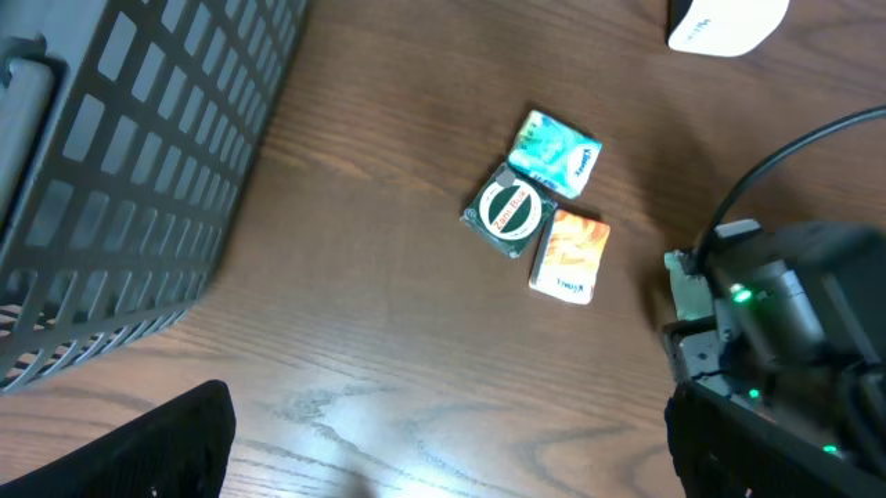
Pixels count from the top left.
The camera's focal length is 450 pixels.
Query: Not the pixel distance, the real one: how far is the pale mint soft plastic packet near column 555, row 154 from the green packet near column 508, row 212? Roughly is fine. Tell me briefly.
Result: Around 7 cm, point to point.
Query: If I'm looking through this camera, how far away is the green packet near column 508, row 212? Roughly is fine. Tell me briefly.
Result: About 40 cm.
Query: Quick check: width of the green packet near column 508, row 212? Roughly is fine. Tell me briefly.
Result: Around 6 cm across.
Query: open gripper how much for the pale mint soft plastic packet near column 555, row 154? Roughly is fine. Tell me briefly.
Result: About 7 cm.
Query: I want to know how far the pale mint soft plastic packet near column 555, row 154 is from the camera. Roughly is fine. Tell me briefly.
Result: Its depth is about 40 cm.
